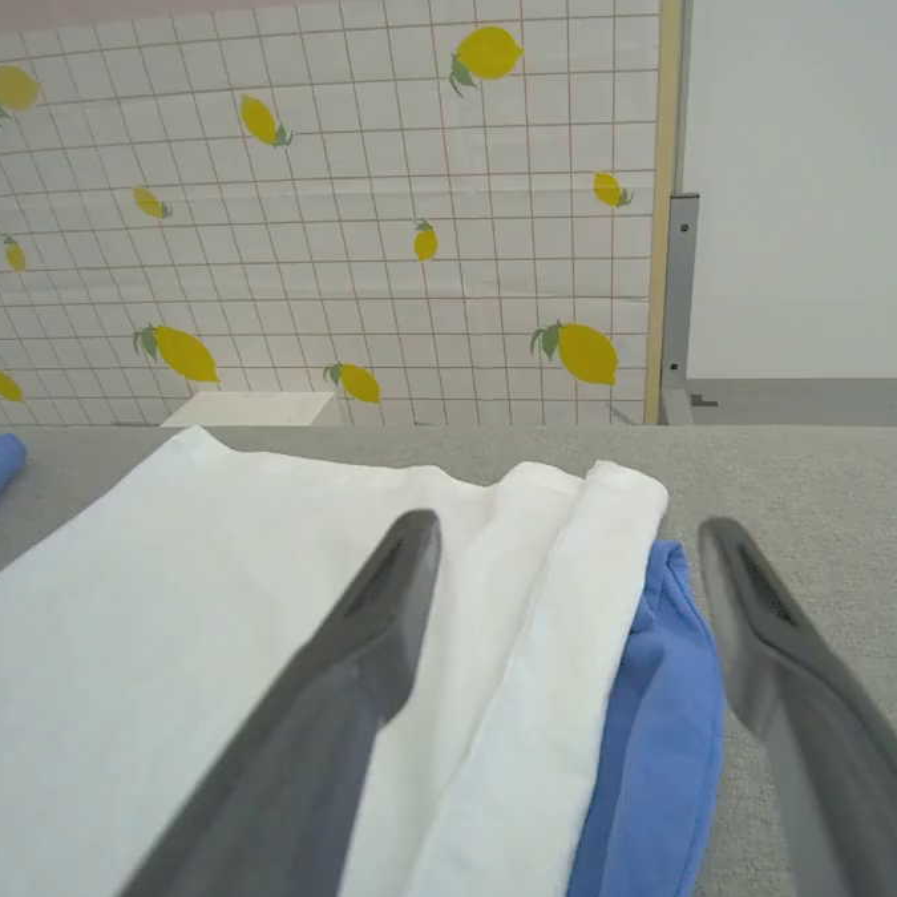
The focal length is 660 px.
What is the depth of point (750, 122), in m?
0.87
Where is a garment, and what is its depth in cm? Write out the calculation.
Pixel: (661, 750)
Edge pixels: (602, 744), (719, 770)
Size in the image = sqrt((719 - 602)^2 + (770 - 744)^2) = 120 px
Physical size ≈ 3.7 cm
Depth = focal length * physical size / size in the image = 660 * 3.7 / 120 = 20.4 cm
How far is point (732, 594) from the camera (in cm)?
9.1
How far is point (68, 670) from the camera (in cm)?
25.6
